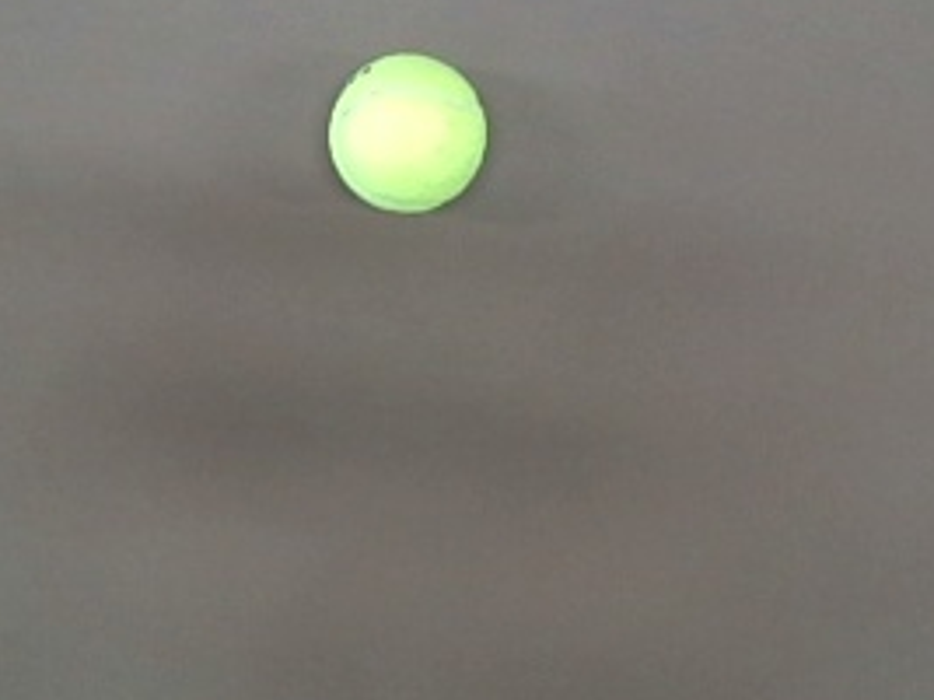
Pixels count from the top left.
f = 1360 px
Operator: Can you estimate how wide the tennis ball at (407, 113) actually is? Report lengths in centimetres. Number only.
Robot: 6.3
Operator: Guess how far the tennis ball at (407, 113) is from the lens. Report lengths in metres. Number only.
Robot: 0.550
